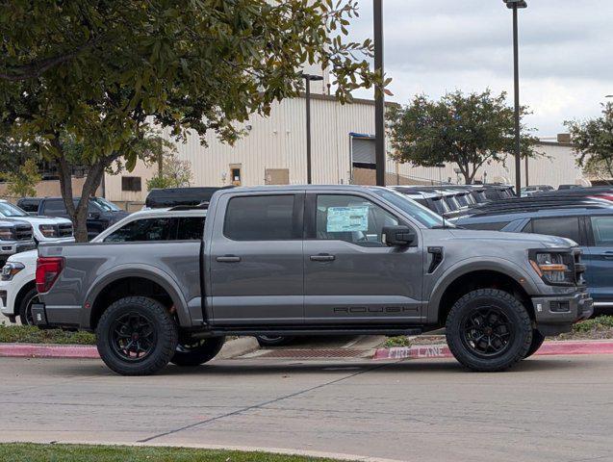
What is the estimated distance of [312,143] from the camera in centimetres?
7025

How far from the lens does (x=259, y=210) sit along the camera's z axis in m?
12.4

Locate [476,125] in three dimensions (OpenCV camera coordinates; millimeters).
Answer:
(8176, -5058, 52594)

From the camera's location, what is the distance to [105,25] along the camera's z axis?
38.3 feet

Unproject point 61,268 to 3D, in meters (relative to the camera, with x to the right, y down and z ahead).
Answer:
(-2.86, 0.43, 12.77)

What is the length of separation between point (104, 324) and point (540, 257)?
194 inches

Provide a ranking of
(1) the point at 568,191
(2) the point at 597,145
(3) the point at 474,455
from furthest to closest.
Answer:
(2) the point at 597,145, (1) the point at 568,191, (3) the point at 474,455

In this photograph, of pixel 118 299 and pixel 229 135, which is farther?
pixel 229 135

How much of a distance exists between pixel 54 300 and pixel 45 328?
0.52 m

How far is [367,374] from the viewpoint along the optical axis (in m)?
12.1

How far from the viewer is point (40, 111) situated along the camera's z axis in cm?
1265

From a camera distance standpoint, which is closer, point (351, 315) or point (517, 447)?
point (517, 447)

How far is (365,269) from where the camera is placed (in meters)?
11.9

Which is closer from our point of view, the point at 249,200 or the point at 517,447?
the point at 517,447

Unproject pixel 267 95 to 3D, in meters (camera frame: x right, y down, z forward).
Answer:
(-0.41, -1.40, 11.33)

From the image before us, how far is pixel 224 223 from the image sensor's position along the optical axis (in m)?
12.4

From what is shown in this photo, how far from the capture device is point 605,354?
13.0 metres

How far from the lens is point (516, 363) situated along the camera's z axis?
1194cm

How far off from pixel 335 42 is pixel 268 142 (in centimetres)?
5920

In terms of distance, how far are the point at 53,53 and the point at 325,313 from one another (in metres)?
4.10

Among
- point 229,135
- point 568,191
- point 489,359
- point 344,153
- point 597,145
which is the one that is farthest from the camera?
point 344,153

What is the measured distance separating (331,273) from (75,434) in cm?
385

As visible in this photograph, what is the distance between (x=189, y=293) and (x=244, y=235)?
900mm
